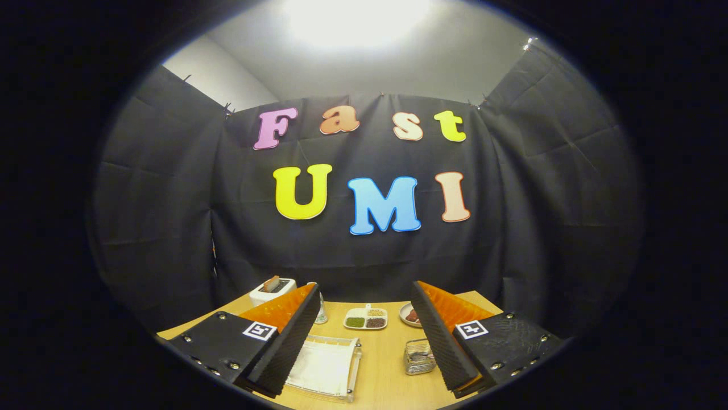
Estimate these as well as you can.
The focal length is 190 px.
When point (233, 188) and the condiment tray seen at (365, 319) are compared by camera distance, the farther is point (233, 188).
The z-distance from the camera to point (381, 142) is 94.2 cm.
Point (263, 223) sits 85.4 cm from the camera.
Point (343, 74) appears at a camera distance of 152.4 cm.
Point (329, 89) sits deeper in the scene than point (396, 326), by 125.7 cm.
By my estimate, point (474, 210) is 92.5 cm from the camera.
